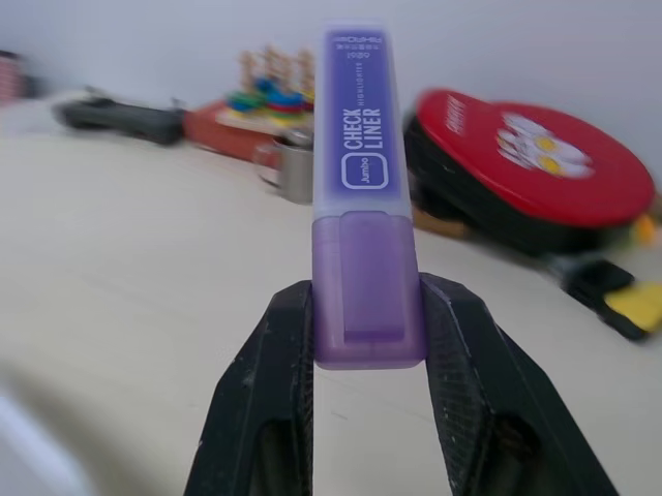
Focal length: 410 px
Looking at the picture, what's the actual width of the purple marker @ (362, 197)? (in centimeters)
2.5 centimeters
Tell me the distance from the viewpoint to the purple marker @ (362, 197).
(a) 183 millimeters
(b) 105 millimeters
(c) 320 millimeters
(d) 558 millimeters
b
